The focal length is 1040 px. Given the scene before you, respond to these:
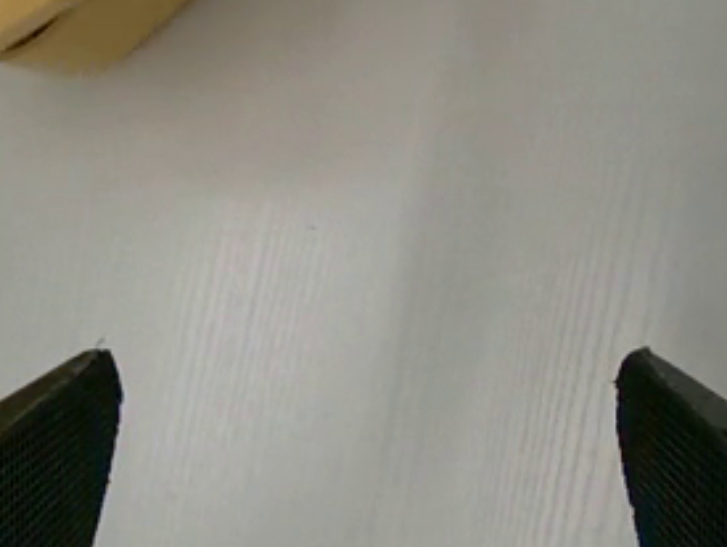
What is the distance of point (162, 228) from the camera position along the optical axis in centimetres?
34.9

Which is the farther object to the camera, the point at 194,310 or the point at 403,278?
the point at 194,310

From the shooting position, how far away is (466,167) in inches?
11.74

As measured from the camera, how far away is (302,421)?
323 millimetres

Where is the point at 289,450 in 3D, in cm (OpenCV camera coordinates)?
(-2.3, 5.5, 32.5)

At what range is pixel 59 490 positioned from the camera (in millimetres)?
125

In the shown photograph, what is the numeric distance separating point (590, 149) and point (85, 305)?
186 mm

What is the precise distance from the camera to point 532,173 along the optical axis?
0.289m

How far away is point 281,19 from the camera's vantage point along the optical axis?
0.329m

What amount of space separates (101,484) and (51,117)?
256 mm

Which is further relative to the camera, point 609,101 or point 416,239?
point 416,239

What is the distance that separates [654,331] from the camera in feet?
0.894

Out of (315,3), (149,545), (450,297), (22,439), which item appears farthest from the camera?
(149,545)

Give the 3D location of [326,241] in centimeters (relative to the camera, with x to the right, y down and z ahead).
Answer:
(-1.1, -1.0, 32.0)

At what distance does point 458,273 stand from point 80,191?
0.147 meters

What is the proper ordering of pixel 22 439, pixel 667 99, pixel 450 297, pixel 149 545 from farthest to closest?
pixel 149 545, pixel 450 297, pixel 667 99, pixel 22 439

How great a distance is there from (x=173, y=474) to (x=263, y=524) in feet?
0.123

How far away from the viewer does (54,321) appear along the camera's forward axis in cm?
37.2

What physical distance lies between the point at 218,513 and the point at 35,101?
6.42 inches

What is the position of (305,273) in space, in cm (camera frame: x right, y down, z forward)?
(-1.8, 0.0, 32.3)

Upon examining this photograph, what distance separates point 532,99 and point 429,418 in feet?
0.316

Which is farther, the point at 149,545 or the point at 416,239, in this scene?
the point at 149,545

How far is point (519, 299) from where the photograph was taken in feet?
0.953
